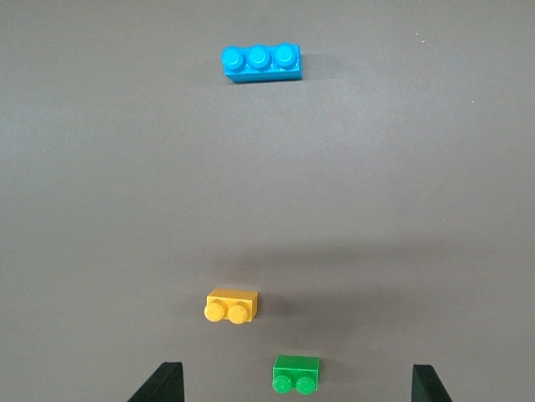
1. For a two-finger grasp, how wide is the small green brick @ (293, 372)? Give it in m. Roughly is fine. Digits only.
0.04
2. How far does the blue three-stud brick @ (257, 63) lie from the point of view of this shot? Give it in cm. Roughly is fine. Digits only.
46
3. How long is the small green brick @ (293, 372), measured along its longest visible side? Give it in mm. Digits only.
63
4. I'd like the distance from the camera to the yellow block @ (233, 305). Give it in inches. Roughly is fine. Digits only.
20
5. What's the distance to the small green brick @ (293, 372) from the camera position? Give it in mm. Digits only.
532
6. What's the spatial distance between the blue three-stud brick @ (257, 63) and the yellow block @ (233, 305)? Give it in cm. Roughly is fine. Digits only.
31
